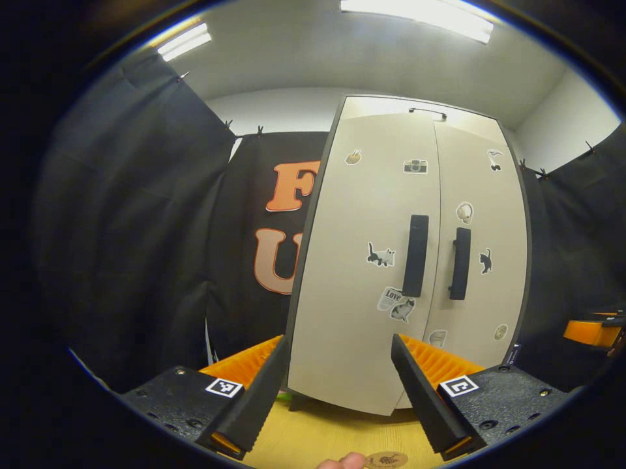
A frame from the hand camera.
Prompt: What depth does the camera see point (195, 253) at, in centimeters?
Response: ~86.0 centimeters

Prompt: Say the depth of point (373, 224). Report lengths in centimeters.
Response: ~39.1 centimeters

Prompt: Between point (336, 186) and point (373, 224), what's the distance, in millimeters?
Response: ~124 millimeters

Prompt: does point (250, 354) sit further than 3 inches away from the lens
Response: yes

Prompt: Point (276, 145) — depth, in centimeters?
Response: ~109.0 centimeters

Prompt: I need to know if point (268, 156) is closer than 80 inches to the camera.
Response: yes

